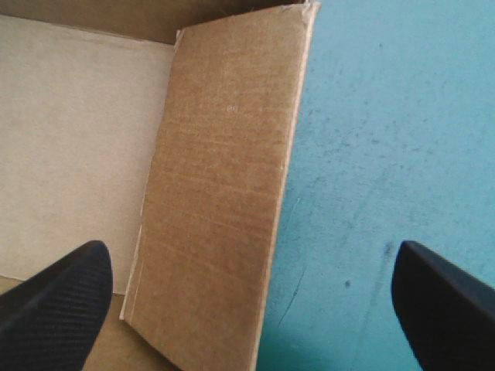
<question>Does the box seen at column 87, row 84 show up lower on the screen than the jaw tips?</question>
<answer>No.</answer>
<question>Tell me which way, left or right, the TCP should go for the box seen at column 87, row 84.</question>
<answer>The answer is left.</answer>
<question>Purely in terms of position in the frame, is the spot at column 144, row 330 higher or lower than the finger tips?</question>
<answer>The spot at column 144, row 330 is lower in the frame.</answer>
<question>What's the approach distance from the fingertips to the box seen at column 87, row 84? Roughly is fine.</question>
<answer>Around 17 centimetres forward.</answer>
